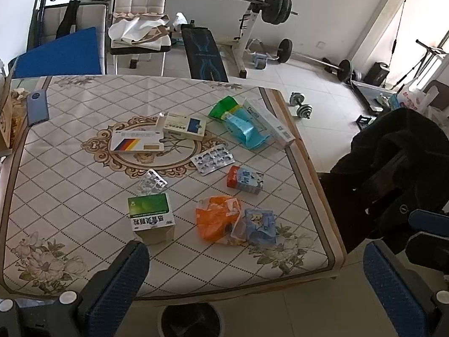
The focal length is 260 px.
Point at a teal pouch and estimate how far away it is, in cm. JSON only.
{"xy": [244, 131], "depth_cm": 75.1}
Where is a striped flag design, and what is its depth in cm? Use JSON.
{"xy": [131, 142], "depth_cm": 63.6}
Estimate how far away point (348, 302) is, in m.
1.315
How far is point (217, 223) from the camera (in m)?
0.544
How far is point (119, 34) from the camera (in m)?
1.376
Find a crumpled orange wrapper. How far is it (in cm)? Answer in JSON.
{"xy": [216, 216], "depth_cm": 55.7}
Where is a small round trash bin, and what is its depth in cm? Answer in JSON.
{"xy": [191, 328], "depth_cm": 93.3}
